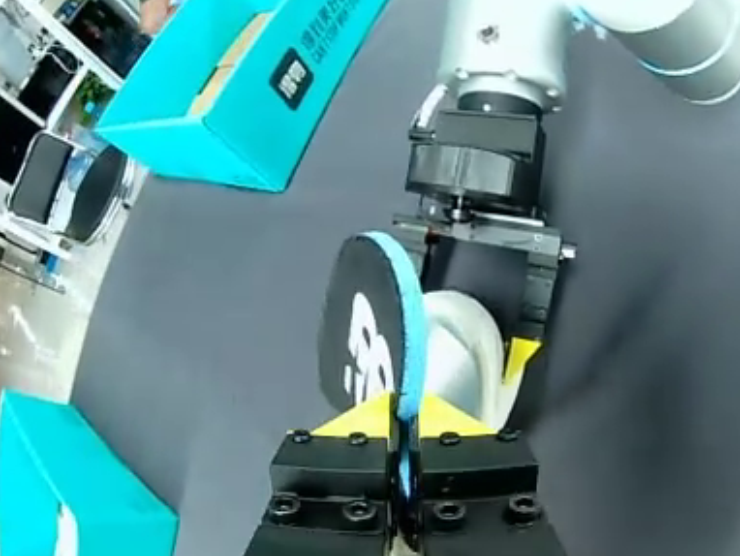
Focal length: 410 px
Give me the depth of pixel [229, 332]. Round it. I'd say 42 cm.
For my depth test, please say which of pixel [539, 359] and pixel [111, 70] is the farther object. Pixel [111, 70] lies farther out.
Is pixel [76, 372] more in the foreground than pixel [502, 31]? nope
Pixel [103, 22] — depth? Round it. The depth is 192 cm.
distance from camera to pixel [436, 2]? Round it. About 47 cm from the camera.
